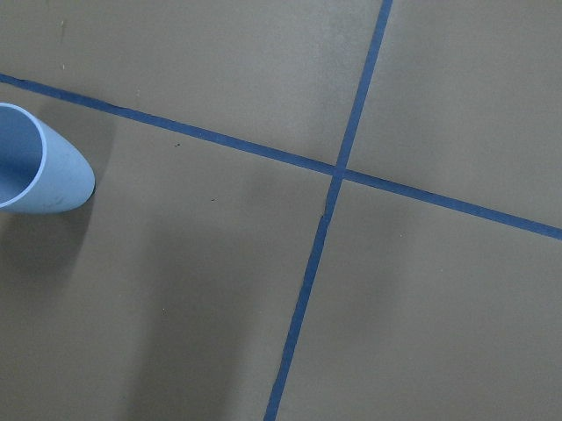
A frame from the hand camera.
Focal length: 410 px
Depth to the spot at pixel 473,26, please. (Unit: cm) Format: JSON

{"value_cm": 41.3}

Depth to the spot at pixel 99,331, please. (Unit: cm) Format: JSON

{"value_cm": 38.0}

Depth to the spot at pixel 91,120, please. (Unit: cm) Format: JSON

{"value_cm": 40.3}

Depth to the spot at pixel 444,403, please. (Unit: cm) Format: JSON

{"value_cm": 37.2}

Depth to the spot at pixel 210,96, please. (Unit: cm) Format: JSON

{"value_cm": 40.5}

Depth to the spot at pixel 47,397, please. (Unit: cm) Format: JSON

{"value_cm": 37.3}

